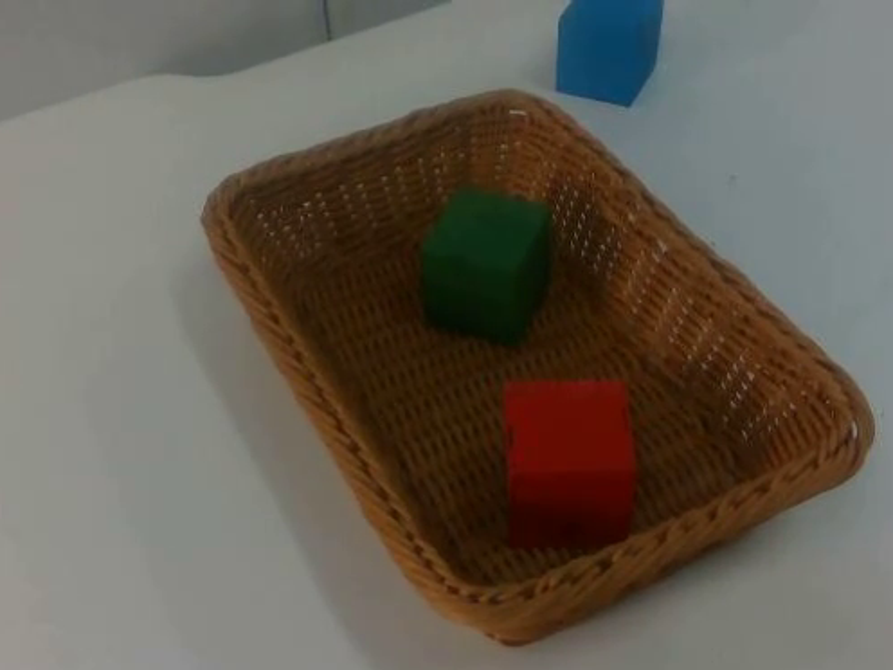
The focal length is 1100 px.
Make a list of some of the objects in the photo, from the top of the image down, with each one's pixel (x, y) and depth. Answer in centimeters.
1. blue block: [607, 49]; 65.6 cm
2. green block: [487, 260]; 50.2 cm
3. brown wicker basket: [740, 418]; 48.2 cm
4. red block: [571, 458]; 42.4 cm

